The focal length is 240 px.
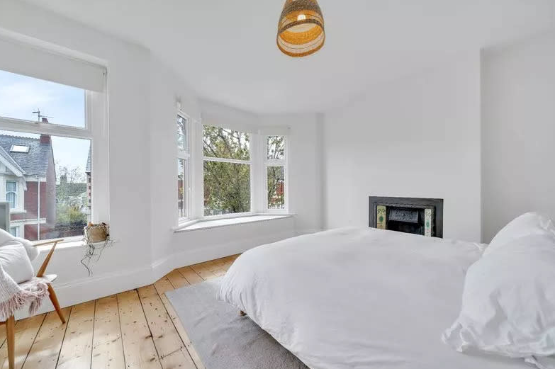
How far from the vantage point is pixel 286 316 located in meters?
1.23

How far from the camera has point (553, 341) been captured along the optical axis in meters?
0.67

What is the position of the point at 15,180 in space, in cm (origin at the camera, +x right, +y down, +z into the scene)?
(-229, -4, 211)

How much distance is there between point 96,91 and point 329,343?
2978 millimetres

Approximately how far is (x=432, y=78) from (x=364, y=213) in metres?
2.10

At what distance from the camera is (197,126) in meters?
4.00

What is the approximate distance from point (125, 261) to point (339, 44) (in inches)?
125

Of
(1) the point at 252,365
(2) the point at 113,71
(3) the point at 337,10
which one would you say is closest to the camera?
(1) the point at 252,365

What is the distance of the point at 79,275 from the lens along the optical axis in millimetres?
2249

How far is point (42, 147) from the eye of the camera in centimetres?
225

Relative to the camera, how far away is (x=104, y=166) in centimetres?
253

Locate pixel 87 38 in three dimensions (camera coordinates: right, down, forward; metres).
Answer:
(-1.79, -1.37, 2.27)

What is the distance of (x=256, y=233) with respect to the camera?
4.15 meters

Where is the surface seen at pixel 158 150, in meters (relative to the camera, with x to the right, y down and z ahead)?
(-1.40, -0.40, 2.84)

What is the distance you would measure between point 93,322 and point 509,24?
4.54 metres

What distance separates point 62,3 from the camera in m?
1.99

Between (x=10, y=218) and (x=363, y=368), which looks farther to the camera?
(x=10, y=218)

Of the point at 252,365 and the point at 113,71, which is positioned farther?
the point at 113,71

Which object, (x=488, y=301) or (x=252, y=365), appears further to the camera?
(x=252, y=365)

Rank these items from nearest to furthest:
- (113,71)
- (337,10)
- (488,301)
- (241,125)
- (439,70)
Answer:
(488,301)
(337,10)
(113,71)
(439,70)
(241,125)

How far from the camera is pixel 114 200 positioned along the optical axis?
240 cm

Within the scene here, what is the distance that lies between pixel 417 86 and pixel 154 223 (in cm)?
378

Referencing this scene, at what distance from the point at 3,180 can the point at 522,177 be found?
16.2 ft
